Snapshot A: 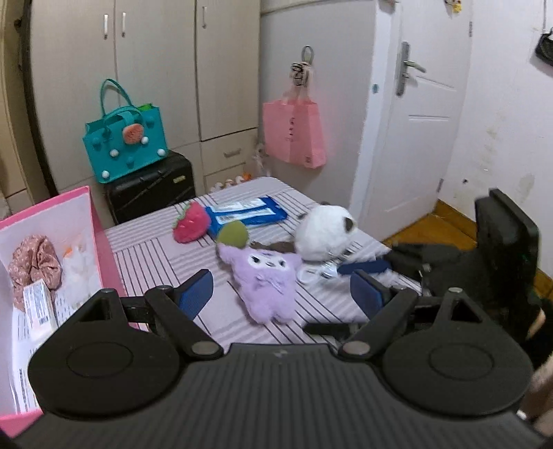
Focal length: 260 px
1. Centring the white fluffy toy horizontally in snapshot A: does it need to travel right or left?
right
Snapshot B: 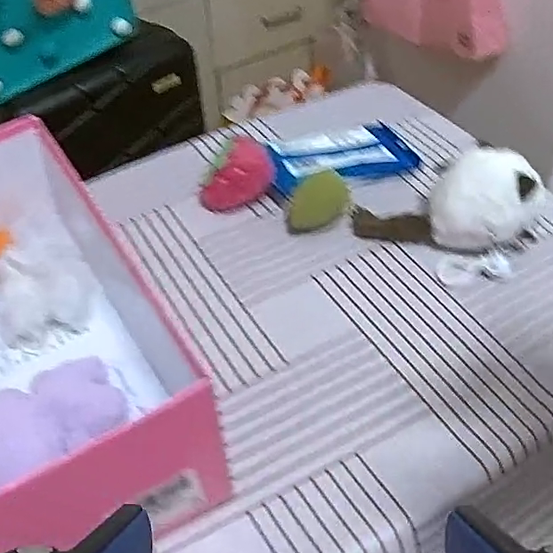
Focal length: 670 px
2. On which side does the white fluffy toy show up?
left
